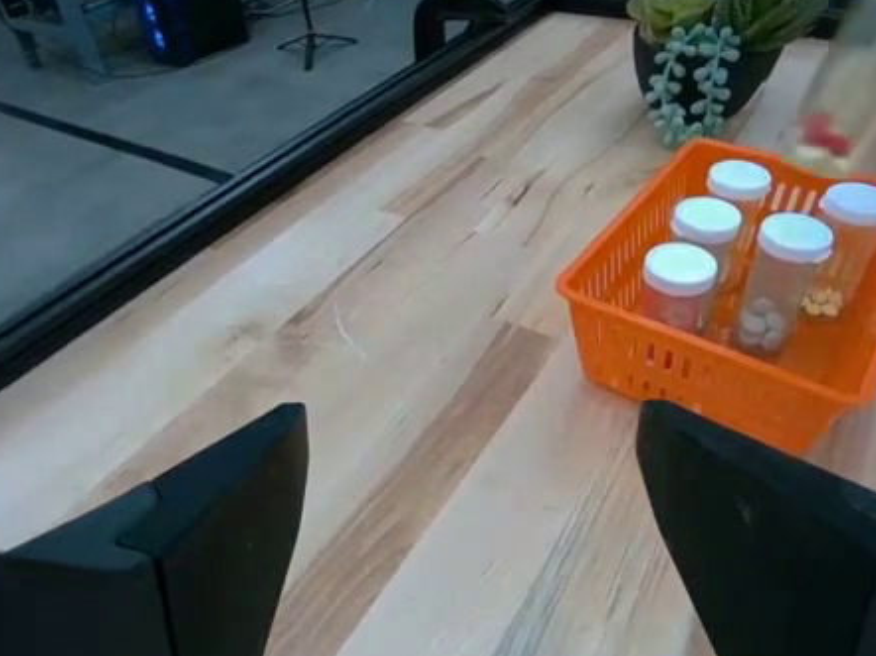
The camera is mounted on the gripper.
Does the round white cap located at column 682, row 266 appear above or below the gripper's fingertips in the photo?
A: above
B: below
A
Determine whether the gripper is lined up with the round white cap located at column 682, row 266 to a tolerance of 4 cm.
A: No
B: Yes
A
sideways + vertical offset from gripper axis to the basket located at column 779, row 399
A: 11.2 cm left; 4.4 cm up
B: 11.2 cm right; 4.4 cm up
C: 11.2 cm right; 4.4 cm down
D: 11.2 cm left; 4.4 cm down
C
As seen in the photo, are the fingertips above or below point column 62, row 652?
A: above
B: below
A
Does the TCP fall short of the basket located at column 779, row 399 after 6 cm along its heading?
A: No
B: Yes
B
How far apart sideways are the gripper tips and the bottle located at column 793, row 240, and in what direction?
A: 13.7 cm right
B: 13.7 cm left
A
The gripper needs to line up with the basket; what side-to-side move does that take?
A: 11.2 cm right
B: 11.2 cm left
A
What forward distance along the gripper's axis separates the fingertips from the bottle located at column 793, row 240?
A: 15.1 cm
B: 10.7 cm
A
